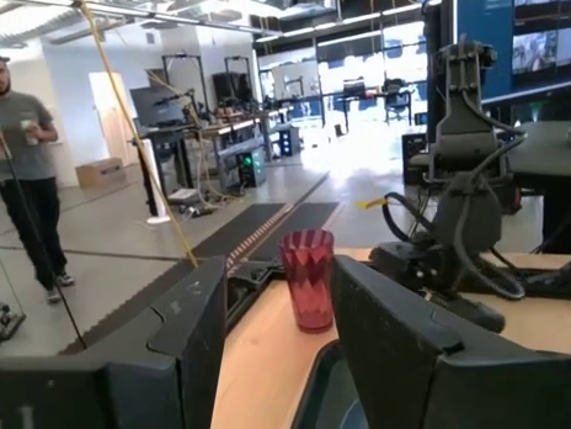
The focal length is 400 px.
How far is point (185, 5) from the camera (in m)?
5.390
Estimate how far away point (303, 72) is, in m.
5.542
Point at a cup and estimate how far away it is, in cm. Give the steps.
Position in the image: (307, 244)
Edges: (307, 231), (307, 332)
Span in the image = 332 - 231 = 101 px
True span ≈ 17.2 cm
Depth = focal length × true span / span in the image = 400 × 17.2 / 101 = 68.1 cm
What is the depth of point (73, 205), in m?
5.558
